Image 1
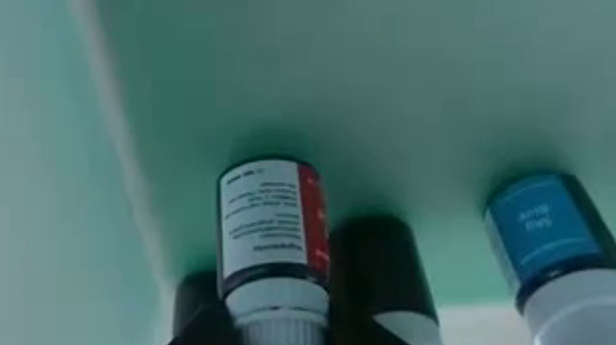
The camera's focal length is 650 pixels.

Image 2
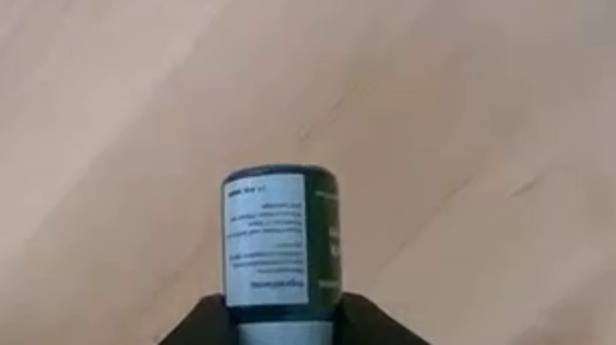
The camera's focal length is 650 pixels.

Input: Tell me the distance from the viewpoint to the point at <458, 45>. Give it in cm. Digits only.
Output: 20.4
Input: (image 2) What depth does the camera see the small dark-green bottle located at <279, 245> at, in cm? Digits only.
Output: 9.4
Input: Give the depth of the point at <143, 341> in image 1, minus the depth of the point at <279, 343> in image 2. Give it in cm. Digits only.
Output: 5.8
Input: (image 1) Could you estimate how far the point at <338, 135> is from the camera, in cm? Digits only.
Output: 11.6
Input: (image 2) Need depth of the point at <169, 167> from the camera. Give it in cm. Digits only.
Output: 21.1
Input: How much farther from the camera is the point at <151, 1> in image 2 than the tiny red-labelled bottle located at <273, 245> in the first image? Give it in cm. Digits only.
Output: 10.3
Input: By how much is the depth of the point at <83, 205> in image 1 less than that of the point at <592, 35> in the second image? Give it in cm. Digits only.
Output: 8.2
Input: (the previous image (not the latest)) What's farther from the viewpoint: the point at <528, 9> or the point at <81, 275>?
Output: point at <81, 275>
